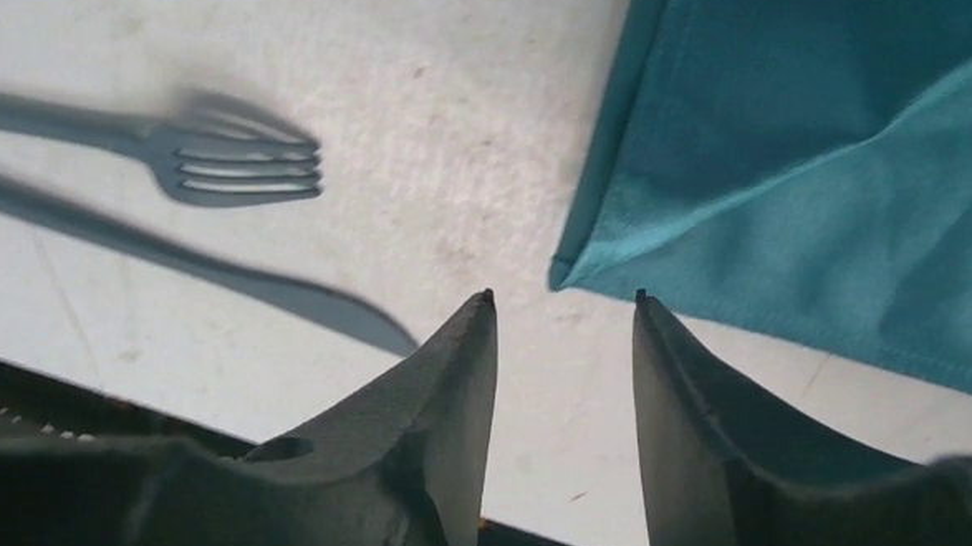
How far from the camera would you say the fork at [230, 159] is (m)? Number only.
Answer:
0.201
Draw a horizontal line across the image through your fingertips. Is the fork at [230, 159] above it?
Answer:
yes
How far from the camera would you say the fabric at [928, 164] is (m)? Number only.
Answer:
0.177
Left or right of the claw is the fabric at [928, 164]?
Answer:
right
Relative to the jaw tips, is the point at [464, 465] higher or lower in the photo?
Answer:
lower
